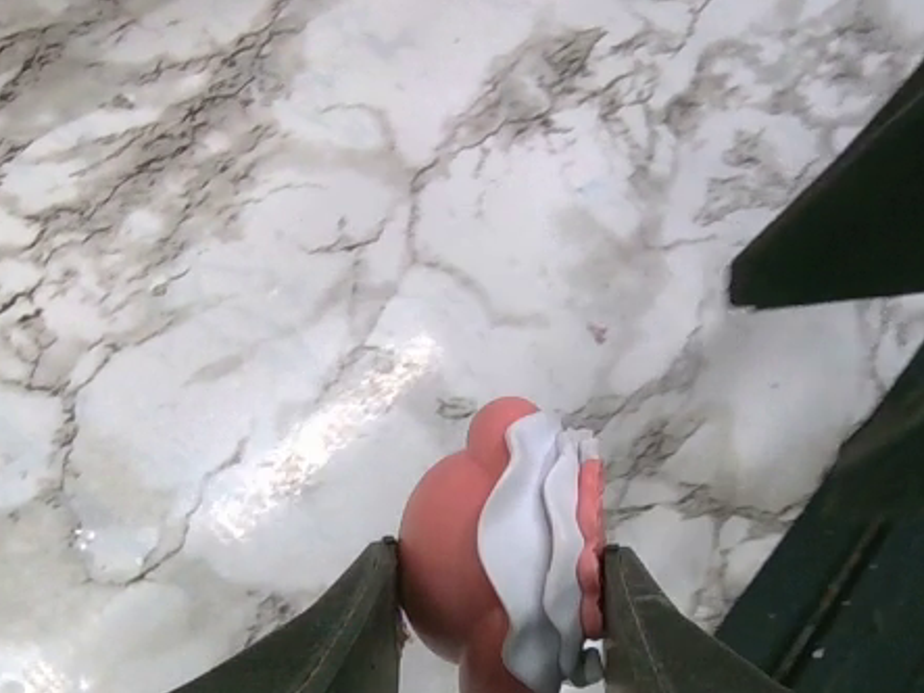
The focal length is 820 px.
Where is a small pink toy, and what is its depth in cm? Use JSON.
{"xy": [501, 522], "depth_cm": 12.7}
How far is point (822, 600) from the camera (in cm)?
32.3
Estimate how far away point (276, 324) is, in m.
0.270
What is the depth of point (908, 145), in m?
0.194
